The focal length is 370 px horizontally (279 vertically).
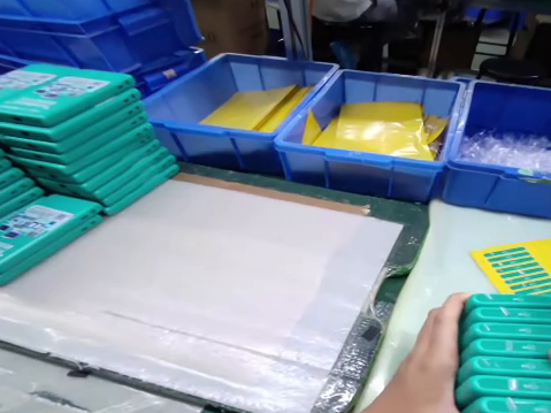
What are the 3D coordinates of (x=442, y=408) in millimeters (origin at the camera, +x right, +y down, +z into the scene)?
(99, 164, 183)

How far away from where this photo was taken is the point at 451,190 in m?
0.50

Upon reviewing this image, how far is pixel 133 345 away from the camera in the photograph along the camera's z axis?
14.59 inches

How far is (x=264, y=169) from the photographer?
64.7 cm

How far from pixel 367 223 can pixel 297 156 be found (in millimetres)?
167

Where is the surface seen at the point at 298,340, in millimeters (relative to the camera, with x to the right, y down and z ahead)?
(19, 171, 341)

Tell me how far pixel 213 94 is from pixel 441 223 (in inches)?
23.55

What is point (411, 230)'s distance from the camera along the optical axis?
18.26 inches

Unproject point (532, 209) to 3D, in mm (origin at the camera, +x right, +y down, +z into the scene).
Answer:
(357, -3, 465)

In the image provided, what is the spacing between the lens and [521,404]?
14.8cm

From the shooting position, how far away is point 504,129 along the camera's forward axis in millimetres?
699

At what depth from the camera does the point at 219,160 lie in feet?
2.23

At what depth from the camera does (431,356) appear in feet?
0.69

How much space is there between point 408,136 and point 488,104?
0.758 feet

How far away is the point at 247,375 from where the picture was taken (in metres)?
0.32

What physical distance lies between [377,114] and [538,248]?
487 millimetres
